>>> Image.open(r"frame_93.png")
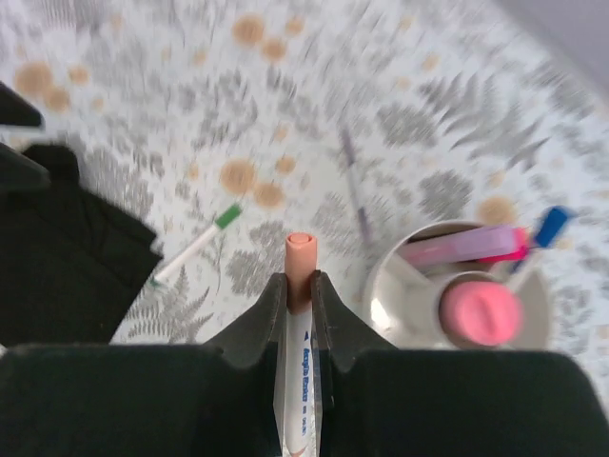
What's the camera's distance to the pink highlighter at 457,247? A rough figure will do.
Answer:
Estimated at 30 cm.
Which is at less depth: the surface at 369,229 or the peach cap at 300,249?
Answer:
It looks like the peach cap at 300,249 is nearer.
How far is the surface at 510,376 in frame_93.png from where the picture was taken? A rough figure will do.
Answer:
The surface at 510,376 in frame_93.png sits about 3 cm away.
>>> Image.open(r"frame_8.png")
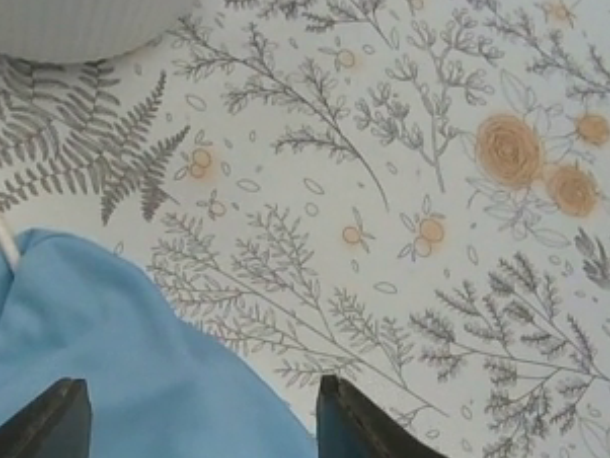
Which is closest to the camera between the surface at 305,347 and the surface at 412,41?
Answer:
Going with the surface at 305,347.
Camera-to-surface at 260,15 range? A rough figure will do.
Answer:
That's 39 cm.
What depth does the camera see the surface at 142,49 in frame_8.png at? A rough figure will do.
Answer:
Looks like 36 cm.
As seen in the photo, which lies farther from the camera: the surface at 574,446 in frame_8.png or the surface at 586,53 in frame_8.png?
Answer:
The surface at 586,53 in frame_8.png is more distant.
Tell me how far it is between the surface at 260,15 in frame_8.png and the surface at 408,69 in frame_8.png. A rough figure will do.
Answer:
Roughly 8 cm.
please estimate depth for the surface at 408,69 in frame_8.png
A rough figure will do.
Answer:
About 41 cm from the camera.
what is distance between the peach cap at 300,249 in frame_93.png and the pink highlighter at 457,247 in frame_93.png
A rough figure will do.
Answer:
Best guess: 21 cm.
